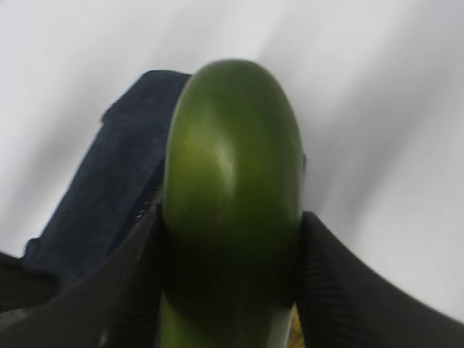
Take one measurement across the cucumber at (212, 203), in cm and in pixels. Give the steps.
Physical size ≈ 4.1 cm
Edge pixels: (162, 202), (300, 206)
Apparent size = √((300 - 162)² + (206 - 202)²) = 138 px
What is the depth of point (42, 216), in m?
0.482
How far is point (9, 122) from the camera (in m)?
0.524
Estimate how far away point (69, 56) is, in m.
0.508
